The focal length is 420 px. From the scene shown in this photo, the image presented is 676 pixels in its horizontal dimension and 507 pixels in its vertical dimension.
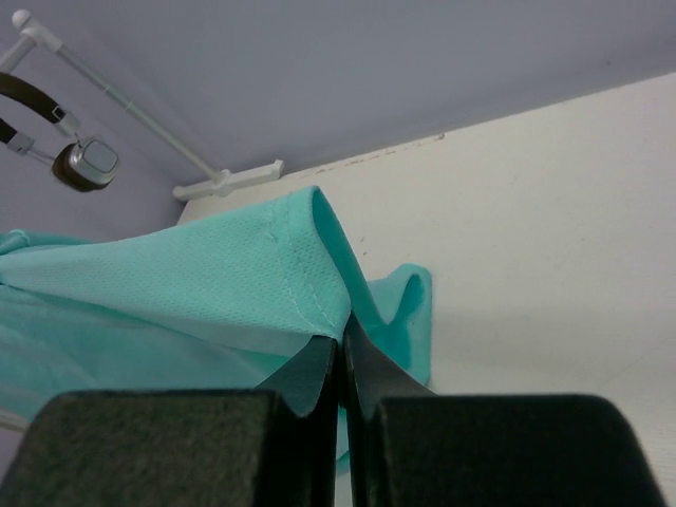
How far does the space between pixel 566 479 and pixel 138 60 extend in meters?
0.86

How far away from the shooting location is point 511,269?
0.46 m

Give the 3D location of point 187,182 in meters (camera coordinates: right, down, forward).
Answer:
(-0.387, -0.190, 1.007)

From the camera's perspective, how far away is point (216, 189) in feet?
3.03

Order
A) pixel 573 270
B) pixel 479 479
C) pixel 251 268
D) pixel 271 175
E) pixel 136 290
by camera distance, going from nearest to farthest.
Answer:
pixel 479 479 < pixel 251 268 < pixel 136 290 < pixel 573 270 < pixel 271 175

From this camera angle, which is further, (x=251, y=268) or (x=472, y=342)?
(x=472, y=342)

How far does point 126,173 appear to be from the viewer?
93.8 cm

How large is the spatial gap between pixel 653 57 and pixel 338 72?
0.41 meters

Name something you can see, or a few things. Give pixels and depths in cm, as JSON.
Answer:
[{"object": "headphones", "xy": [86, 161], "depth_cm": 63.8}, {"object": "t-shirt", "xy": [202, 286], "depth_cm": 15.5}]

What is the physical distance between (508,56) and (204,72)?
0.48m

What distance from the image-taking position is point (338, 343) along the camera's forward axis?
114 millimetres

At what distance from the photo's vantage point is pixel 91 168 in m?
0.65

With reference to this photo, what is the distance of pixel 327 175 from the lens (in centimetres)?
74.9

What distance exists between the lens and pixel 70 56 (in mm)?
683

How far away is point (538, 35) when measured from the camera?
517mm

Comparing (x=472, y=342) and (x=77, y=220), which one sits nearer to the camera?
(x=472, y=342)

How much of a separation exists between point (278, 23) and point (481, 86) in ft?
1.00

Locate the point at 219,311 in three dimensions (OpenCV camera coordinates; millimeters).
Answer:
(-46, 18, 150)
